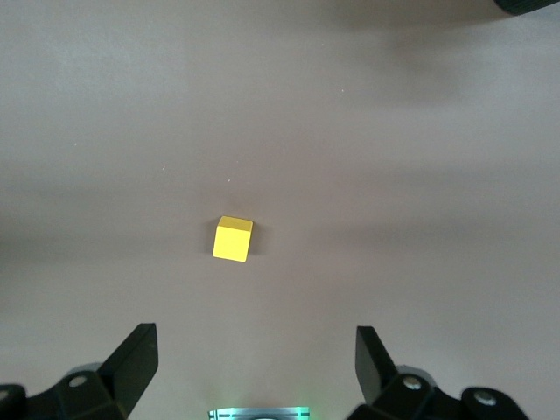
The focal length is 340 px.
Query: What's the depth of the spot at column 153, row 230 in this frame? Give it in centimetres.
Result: It's roughly 54 centimetres from the lens.
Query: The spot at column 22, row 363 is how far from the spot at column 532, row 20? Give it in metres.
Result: I get 0.98 metres.
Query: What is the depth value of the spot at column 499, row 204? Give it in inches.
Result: It's 21 inches away.
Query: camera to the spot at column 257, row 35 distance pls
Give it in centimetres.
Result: Roughly 45 centimetres from the viewpoint.
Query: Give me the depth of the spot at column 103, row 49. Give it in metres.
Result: Looks like 0.45 metres.
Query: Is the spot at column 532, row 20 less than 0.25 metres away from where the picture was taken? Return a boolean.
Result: false
